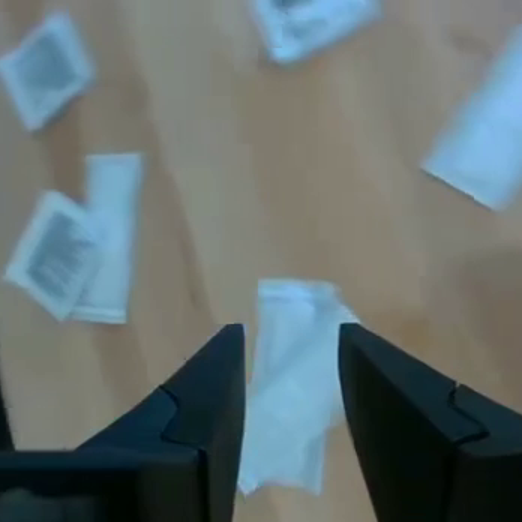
**Question:** Work out how far the gripper fingertips are from the white printed packet at column 45, row 69. Use cm.
**Answer:** around 25.3 cm

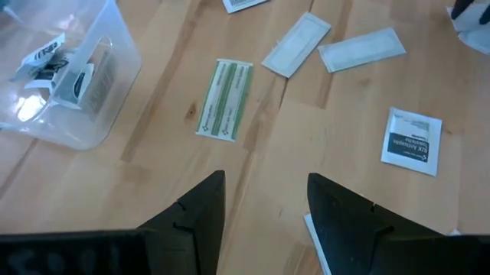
**Question:** Work out how far the gripper fingertips are from the small white packet at column 412, row 133. Use cm.
**Answer:** around 19.5 cm

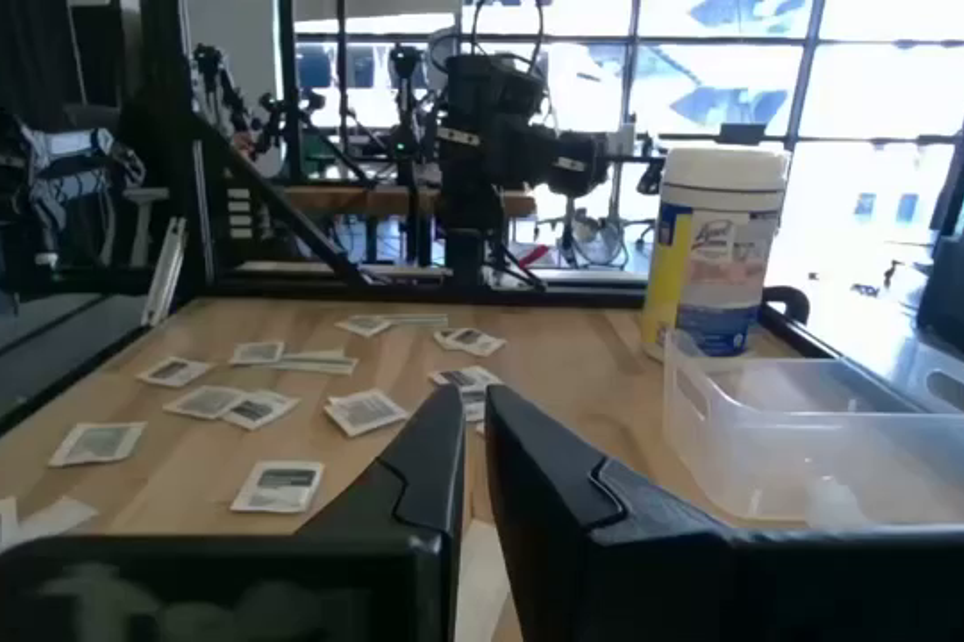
**Question:** Work out how far the gripper fingertips are from the white strip at column 482, row 580. Use cm.
**Answer:** around 24.1 cm

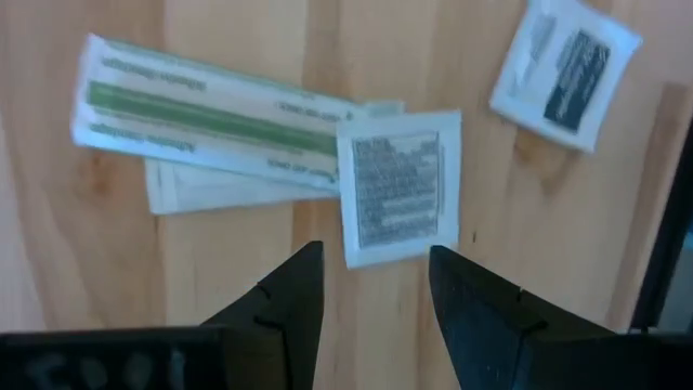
**Question:** Work out how far the gripper fingertips are from the green-striped strip at column 119, row 99. Use cm.
**Answer:** around 9.5 cm

